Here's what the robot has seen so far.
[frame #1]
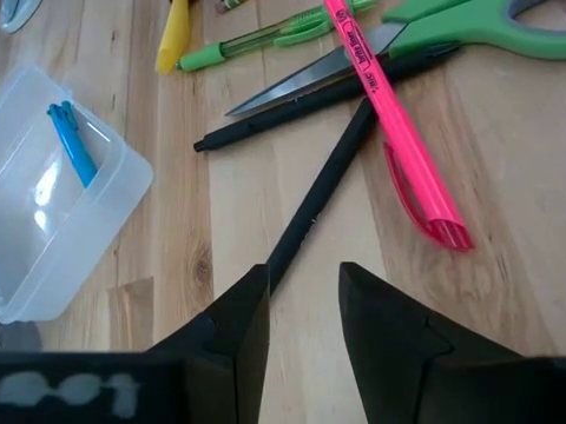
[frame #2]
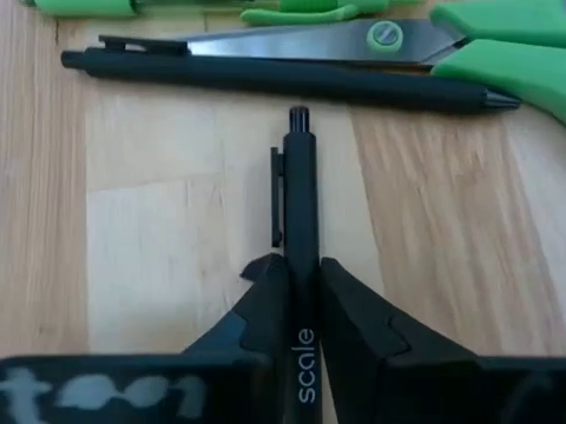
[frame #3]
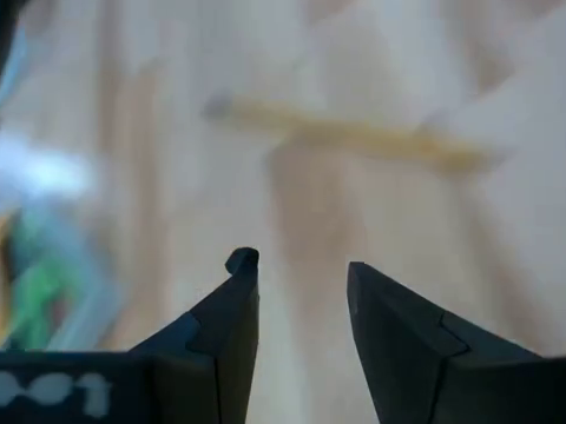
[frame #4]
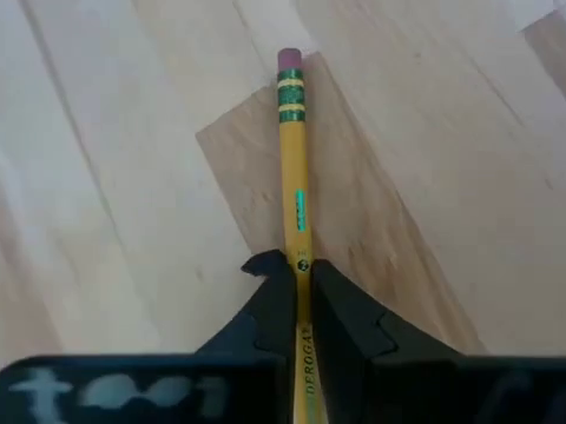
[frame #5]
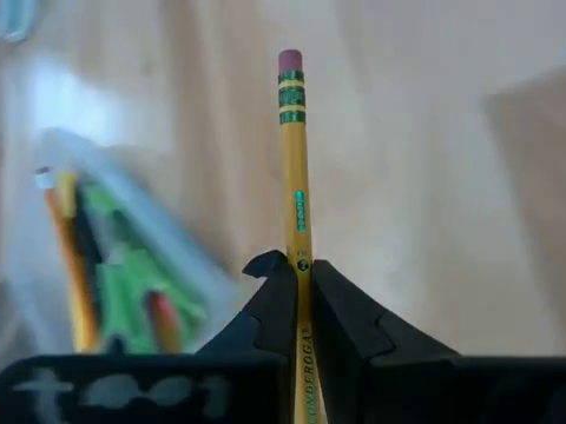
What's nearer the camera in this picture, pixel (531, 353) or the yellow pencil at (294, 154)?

the yellow pencil at (294, 154)

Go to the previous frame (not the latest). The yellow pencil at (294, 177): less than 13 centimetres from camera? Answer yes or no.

yes

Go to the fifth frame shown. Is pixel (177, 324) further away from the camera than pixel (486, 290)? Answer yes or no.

yes

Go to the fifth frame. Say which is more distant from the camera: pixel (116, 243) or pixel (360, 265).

pixel (116, 243)

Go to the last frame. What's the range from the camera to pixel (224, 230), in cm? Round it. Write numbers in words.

twenty-one centimetres

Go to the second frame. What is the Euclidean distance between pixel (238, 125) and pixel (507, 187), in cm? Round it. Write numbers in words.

six centimetres

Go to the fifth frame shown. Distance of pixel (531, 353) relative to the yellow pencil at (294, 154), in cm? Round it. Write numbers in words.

eleven centimetres

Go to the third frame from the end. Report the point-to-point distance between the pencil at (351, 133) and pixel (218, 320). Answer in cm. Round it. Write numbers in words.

sixteen centimetres

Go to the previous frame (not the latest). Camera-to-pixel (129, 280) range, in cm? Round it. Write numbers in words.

eleven centimetres

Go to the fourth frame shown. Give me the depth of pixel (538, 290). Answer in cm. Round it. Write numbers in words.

eight centimetres

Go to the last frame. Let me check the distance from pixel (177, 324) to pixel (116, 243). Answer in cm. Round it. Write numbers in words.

seven centimetres

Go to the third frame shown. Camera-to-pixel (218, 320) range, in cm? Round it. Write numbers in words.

seven centimetres

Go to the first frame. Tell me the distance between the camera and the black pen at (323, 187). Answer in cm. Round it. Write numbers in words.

seventeen centimetres

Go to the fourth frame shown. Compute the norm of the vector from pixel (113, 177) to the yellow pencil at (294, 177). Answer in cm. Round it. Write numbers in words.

five centimetres

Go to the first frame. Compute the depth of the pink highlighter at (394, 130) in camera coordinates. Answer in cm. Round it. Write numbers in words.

sixteen centimetres

